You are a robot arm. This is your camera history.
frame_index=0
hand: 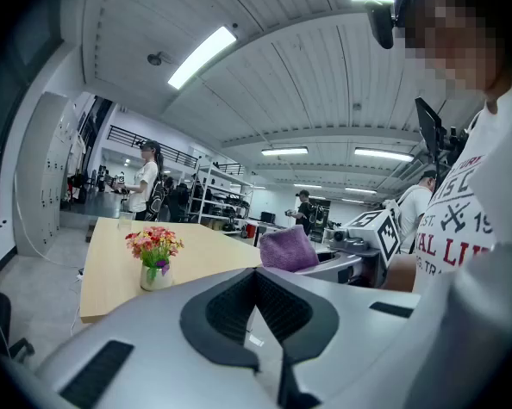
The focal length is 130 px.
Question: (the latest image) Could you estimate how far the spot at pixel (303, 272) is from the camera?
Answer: Around 14.4 cm.

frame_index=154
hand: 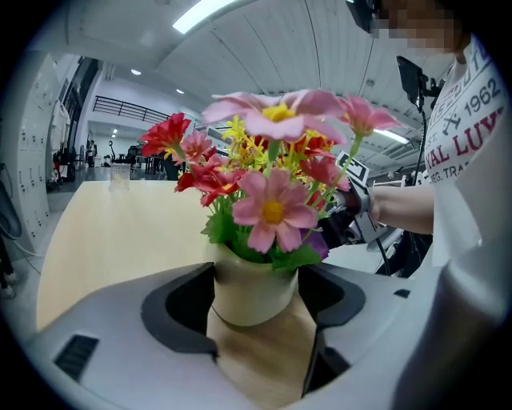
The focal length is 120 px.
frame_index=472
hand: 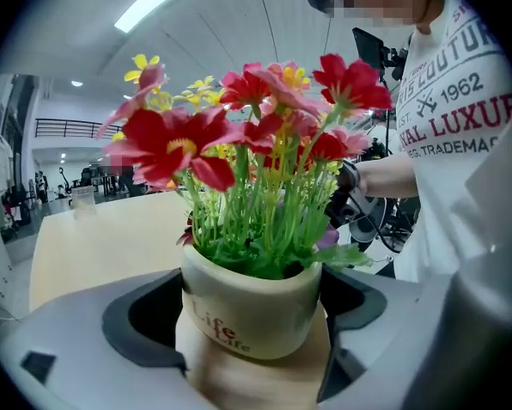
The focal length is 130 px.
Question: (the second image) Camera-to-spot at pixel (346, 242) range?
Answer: Looks like 18.7 cm.

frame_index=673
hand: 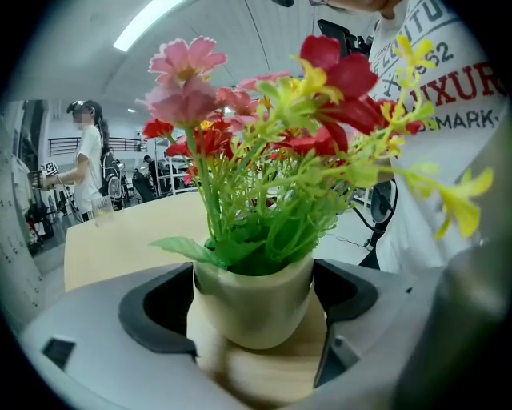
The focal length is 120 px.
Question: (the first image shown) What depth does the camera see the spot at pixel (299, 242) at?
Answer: That's 17.9 cm.

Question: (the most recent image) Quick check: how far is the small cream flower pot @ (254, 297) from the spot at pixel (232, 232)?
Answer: Just about 5.6 cm.

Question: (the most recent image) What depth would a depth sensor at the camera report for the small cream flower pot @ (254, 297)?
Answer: About 8.0 cm.

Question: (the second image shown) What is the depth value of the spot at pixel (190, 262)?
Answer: Close to 19.7 cm.

